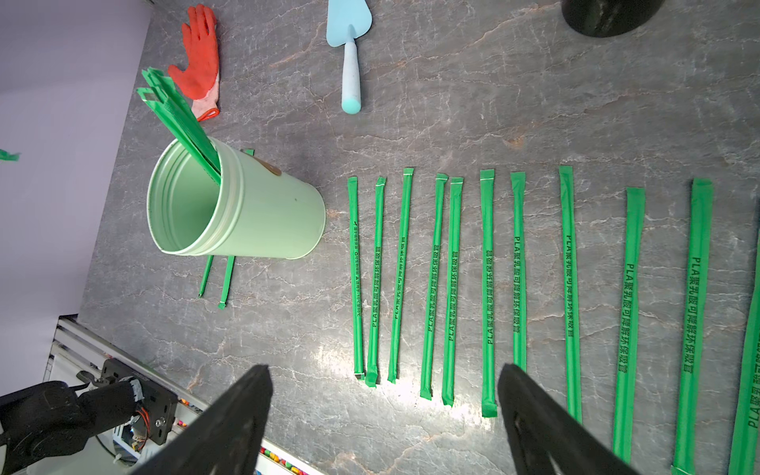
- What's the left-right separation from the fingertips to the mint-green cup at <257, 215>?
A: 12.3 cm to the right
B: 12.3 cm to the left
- B
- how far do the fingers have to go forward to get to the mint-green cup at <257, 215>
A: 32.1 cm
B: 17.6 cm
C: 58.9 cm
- B
